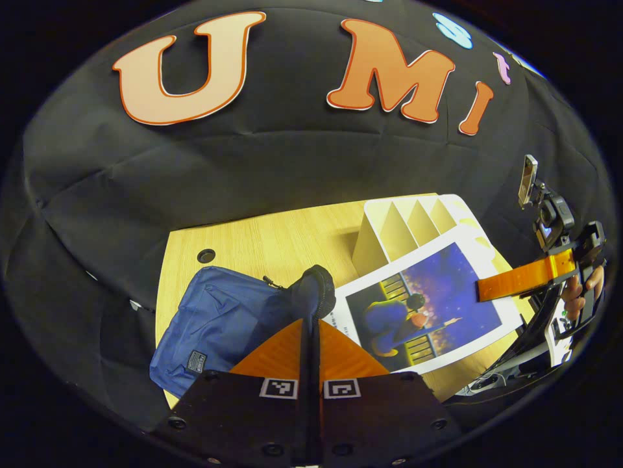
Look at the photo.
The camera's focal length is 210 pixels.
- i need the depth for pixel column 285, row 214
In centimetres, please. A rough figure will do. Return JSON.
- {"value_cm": 68}
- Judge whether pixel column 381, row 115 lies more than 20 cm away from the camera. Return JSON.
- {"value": true}
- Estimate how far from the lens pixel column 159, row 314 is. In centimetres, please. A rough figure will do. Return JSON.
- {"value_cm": 40}
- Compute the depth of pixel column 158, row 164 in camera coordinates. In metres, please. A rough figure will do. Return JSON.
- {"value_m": 0.37}
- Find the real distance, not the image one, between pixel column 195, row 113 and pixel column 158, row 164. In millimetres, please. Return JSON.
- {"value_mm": 168}
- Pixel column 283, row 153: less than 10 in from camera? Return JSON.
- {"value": false}
